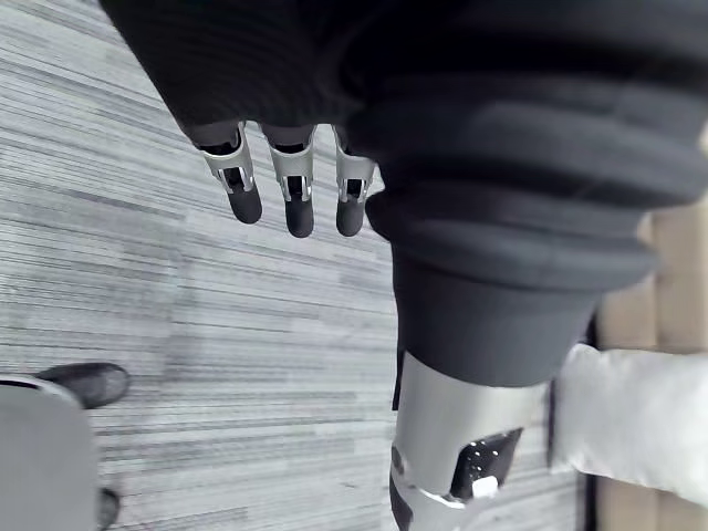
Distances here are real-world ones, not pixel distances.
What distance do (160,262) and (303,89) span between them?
0.565 metres

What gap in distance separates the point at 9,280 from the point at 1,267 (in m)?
0.020

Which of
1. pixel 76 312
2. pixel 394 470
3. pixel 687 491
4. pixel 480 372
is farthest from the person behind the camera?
pixel 687 491

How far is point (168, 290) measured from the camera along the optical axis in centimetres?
54.4

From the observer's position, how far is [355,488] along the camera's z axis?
0.700m

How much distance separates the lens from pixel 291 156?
0.140 meters

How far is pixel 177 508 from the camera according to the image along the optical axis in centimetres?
53.6

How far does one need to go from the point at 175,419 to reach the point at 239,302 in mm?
210

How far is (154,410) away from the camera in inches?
20.74

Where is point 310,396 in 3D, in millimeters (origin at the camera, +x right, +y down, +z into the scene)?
(-104, 238, 658)

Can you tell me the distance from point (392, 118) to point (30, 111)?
0.677m

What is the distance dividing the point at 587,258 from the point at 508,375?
2.6 centimetres

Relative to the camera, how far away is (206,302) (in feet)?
1.873

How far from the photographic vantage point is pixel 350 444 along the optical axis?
699 mm

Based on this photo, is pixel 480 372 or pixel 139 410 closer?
pixel 480 372

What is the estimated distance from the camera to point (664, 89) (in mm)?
46

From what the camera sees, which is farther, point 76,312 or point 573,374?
point 573,374

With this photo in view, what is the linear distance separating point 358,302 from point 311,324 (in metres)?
0.119

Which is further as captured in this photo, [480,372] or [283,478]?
[283,478]

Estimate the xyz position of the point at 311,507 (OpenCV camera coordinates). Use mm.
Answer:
(-100, 448, 648)

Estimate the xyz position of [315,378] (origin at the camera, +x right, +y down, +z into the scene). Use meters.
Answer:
(-0.094, 0.206, 0.665)

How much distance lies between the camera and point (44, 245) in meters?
0.476

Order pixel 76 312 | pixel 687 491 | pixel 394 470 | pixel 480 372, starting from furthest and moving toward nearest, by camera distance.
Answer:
pixel 687 491 → pixel 76 312 → pixel 394 470 → pixel 480 372
